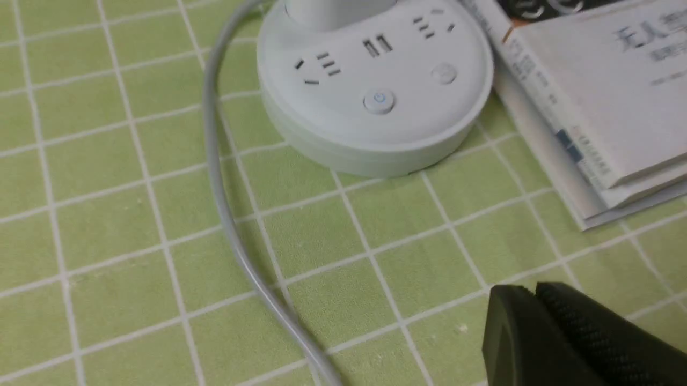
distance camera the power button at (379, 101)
26.3 cm
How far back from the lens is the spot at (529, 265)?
26.2 cm
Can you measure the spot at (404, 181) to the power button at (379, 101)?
4.9 cm
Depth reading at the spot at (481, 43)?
29.5 cm
